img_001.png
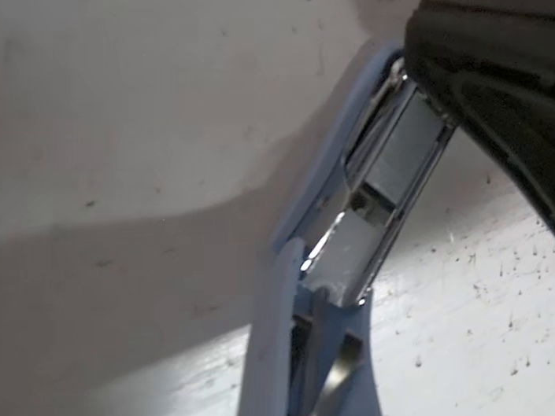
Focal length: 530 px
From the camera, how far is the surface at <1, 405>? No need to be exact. Maybe 116 millimetres.
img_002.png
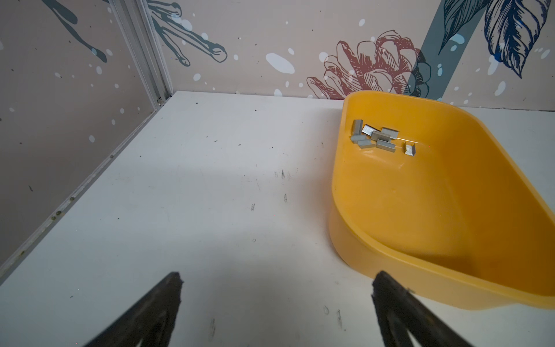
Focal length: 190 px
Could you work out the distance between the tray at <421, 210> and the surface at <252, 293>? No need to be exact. My estimate is 207 millimetres.
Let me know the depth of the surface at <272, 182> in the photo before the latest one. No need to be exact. Estimated at 125 millimetres.
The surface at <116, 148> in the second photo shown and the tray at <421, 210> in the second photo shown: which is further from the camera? The surface at <116, 148> in the second photo shown, by depth.
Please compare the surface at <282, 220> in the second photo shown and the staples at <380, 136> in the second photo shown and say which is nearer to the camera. The surface at <282, 220> in the second photo shown, it seems.
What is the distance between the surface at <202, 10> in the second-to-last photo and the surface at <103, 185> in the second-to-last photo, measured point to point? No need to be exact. 36 millimetres
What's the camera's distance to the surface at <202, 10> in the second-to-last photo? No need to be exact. 113 millimetres.
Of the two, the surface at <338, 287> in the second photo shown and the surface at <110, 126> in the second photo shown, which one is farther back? The surface at <110, 126> in the second photo shown is more distant.
